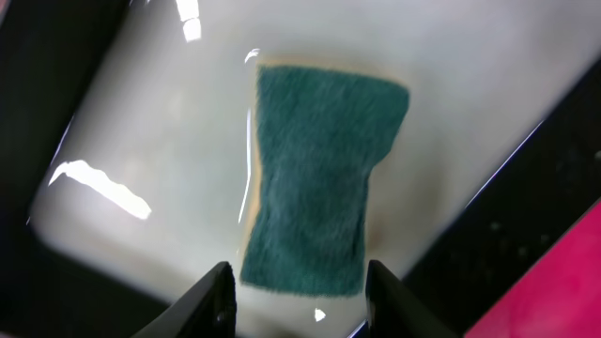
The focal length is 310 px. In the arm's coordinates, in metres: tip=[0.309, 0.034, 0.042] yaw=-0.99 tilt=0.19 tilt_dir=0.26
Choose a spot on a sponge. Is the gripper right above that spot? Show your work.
Sponge: pixel (331, 112)
Spot straight below the gripper: (295, 246)
Offset right in the picture ≈ 0.011 m
Offset up in the picture ≈ 0.050 m
Picture right, in the arm's axes = (cos(yaw), sin(yaw)) = (cos(-0.99), sin(-0.99)) = (0.549, -0.836)
Picture up, in the arm's axes = (-sin(yaw), cos(yaw)) = (0.836, 0.549)
Move = offset right × picture right + offset up × picture up = 0.011 × (0.549, -0.836) + 0.050 × (0.836, 0.549) = (0.048, 0.018) m
Goal = tip + move = (0.309, 0.034) + (0.048, 0.018) = (0.357, 0.052) m
Length of the move = √(0.048² + 0.018²) = 0.051 m
Lined up (within 0.02 m)? 0.051 ≥ 0.02, so no
